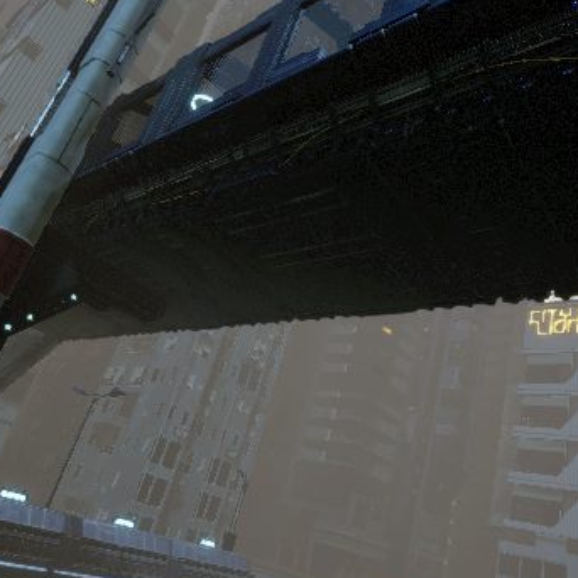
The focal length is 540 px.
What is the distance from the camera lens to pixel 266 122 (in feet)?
27.5

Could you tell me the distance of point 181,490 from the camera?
4610 centimetres

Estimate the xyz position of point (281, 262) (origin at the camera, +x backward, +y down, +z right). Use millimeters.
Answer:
(-10635, -482, -113)

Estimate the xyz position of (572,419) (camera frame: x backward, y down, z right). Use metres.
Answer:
(-64.56, 16.52, 35.64)

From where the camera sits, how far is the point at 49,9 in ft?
155

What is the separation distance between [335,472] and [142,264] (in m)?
56.2

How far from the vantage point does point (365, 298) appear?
10.9 meters

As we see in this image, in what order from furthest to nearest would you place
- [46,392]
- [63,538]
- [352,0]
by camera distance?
[352,0], [46,392], [63,538]

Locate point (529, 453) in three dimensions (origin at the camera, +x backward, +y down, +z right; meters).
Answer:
(-66.42, 21.32, 31.15)

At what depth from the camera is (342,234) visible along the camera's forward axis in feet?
29.9

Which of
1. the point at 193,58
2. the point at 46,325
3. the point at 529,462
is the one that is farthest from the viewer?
the point at 529,462

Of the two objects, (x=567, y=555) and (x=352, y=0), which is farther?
(x=352, y=0)

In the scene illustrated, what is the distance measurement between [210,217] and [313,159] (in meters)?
2.87

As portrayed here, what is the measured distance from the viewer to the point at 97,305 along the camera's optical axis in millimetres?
12782

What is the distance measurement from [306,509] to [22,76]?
51.8m

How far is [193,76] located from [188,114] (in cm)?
122

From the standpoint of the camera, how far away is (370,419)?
67058mm

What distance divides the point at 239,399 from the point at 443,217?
43.9m

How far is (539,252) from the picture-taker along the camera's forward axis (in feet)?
26.1

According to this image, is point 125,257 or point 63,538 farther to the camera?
point 63,538

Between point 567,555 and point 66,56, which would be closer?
point 66,56

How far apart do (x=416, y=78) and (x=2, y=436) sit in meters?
42.7

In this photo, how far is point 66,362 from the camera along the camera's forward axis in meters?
57.0
